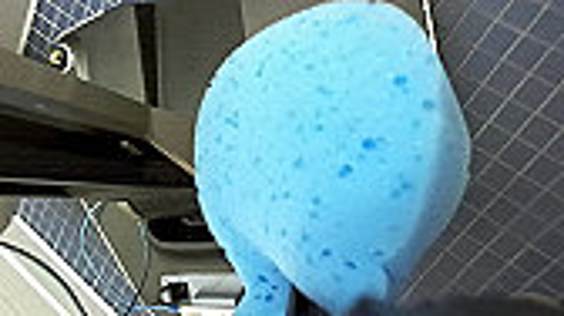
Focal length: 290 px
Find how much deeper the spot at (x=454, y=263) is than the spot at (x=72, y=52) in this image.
roughly 11.2 cm
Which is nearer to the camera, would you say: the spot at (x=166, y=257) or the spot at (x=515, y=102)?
the spot at (x=166, y=257)
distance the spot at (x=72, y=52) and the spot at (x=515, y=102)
roughly 82.9 cm
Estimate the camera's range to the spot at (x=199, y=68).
roughly 47.2 cm
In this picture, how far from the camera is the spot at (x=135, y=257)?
roughly 48.5 cm
